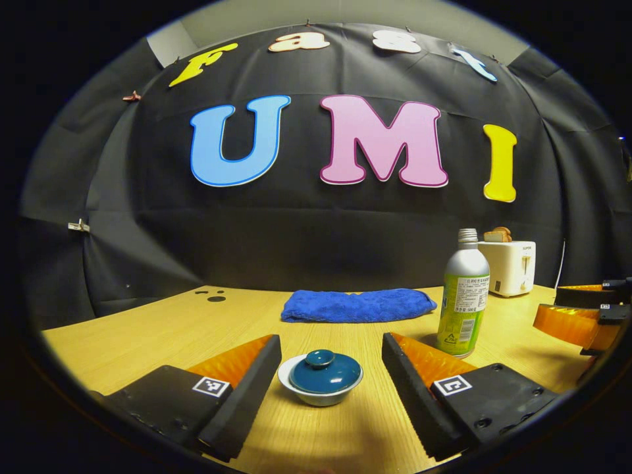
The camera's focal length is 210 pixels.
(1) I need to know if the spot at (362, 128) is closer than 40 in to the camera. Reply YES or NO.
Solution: YES
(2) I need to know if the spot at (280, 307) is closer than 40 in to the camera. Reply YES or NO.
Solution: YES
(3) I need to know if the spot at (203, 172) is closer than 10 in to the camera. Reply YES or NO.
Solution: NO
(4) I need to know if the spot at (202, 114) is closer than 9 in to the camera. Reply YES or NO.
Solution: NO
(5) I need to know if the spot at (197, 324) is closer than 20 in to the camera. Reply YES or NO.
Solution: YES
